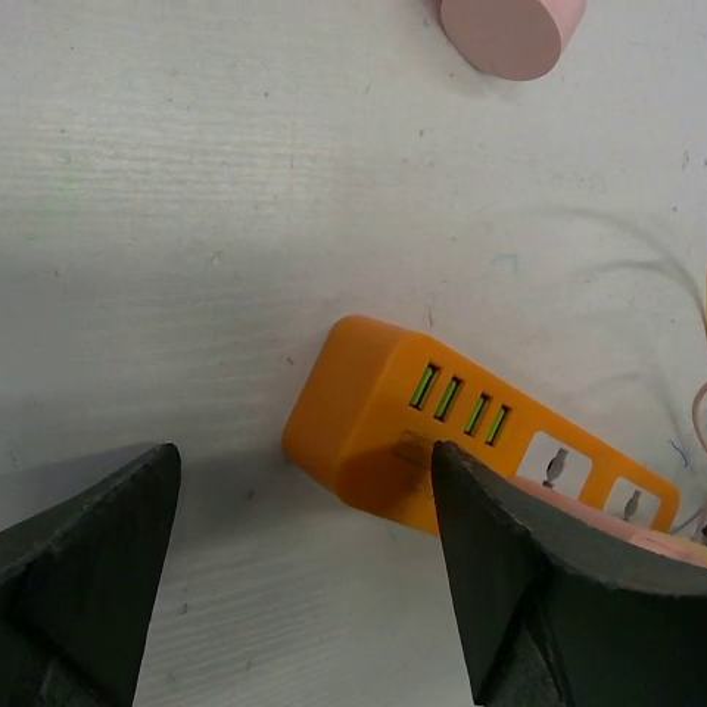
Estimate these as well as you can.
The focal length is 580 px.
Query: On the horizontal interval spanning the centers of the orange socket strip and the pink plug, which end, right or left, is the pink plug at?
Result: Right.
Query: If the wrist turned the camera toward the pink plug, would it be turning left or right?
Result: Right.
Query: If the picture were mirrored top-to-bottom, would the orange socket strip then sit nearer the top edge than the pink plug?
Result: Yes.
Query: Taking image rows numbered from the top, is the row of the orange socket strip minus the row of the pink plug positive or negative?
Result: Positive.
